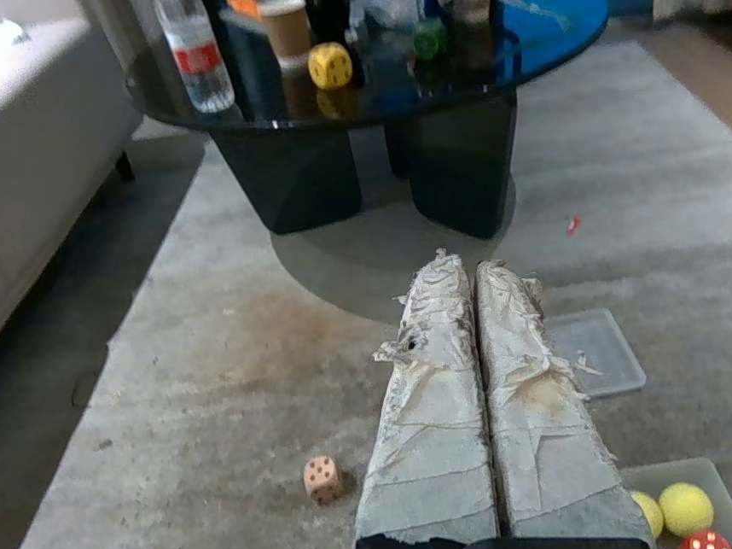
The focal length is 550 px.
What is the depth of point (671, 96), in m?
1.660
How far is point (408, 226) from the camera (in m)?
1.310
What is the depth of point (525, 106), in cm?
171.3
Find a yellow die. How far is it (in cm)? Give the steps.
Position in the image: (331, 62)
Edge pixels: (309, 72), (350, 59)
Size in the image = sqrt((350 - 309)^2 + (72 - 59)^2) = 43 px
Actual size: about 6.5 cm
Depth = focal length * actual size / size in the image = 550 * 6.5 / 43 = 83.1 cm
